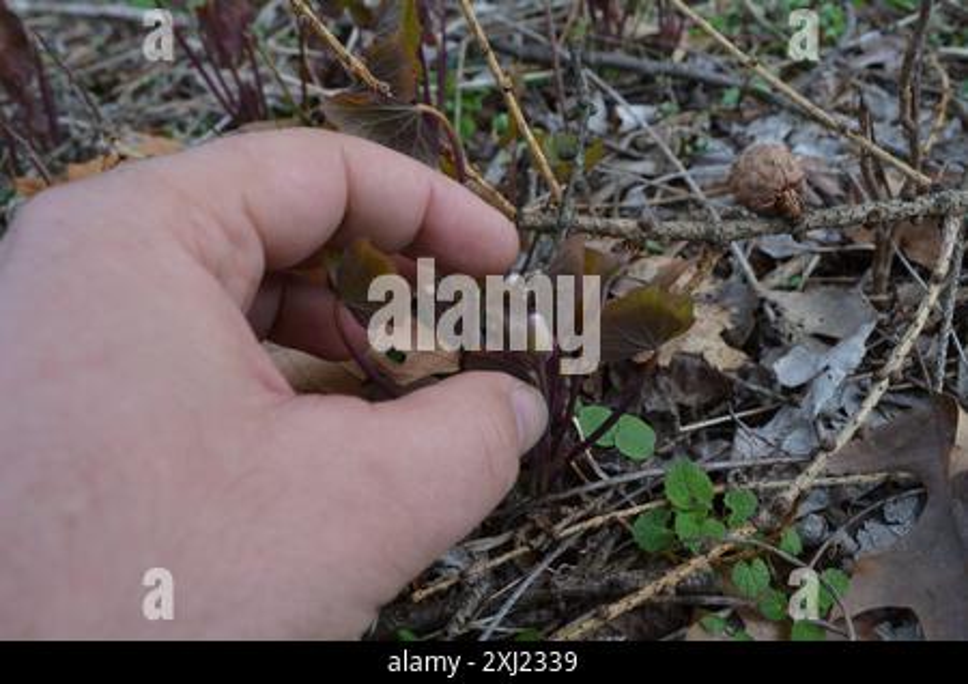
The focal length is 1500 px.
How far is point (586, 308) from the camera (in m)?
0.53
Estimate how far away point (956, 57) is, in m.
0.81
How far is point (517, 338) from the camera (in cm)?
53.0
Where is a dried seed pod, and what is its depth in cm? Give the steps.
Location: (769, 181)
Opposite edges: (741, 155), (801, 211)
Size in the image = sqrt((801 - 741)^2 + (211 - 155)^2) = 82 px
Physical size: about 3.3 cm
Depth = focal length * physical size / size in the image = 1500 * 3.3 / 82 = 60.4 cm
